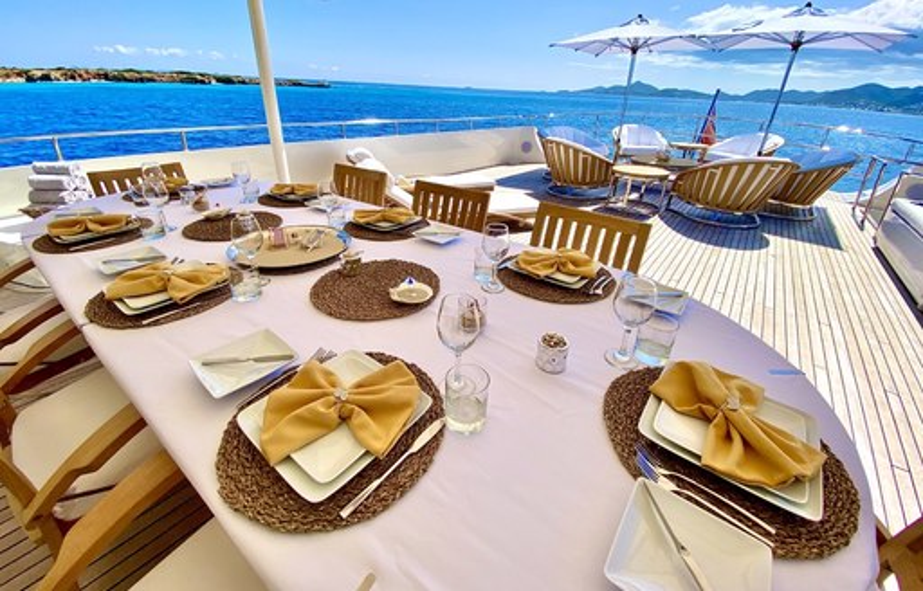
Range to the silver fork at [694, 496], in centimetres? 59.1
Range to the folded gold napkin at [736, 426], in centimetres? 65.3
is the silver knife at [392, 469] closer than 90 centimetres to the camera Yes.
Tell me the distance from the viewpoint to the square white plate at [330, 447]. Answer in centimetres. 63.4
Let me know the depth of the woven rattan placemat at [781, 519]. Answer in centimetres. 56.7
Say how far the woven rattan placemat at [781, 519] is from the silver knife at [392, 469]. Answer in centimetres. 47.5
